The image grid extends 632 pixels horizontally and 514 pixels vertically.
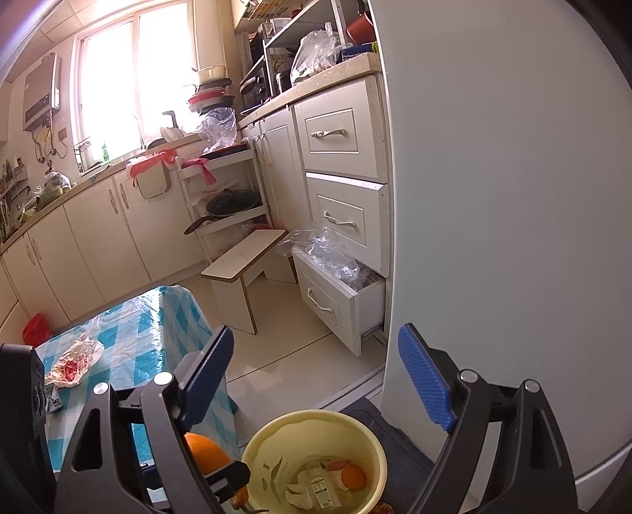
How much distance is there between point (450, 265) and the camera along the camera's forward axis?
211mm

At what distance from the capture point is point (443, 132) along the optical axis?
0.527 feet

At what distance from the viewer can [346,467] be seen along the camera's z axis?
405 mm

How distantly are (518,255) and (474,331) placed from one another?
0.319ft

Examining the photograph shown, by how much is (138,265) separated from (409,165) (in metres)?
1.418

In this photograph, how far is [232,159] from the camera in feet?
3.105

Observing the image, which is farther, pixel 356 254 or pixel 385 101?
pixel 356 254

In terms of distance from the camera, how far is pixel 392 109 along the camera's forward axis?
19.1 centimetres

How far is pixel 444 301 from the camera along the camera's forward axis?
0.758 feet

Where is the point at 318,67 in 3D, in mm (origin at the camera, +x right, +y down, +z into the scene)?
(6, -483, 448)

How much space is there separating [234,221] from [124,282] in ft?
2.613

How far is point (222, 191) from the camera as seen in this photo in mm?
1123

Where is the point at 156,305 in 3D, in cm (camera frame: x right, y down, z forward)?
(-29.0, 7.3, 36.9)

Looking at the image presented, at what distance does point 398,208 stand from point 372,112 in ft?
0.868

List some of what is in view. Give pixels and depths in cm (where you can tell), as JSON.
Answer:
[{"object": "blue-checked table", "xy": [130, 336], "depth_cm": 30.1}, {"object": "bowl", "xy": [252, 442], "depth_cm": 30.2}, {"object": "low stool", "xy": [241, 260], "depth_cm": 84.4}, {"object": "peel", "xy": [205, 452]}, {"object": "crumpled red-stained wrapper", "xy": [75, 362]}, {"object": "small carton", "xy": [53, 397]}]

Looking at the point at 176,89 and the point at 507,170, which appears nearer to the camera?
the point at 507,170

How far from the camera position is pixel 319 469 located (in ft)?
1.323

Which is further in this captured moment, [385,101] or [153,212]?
[153,212]
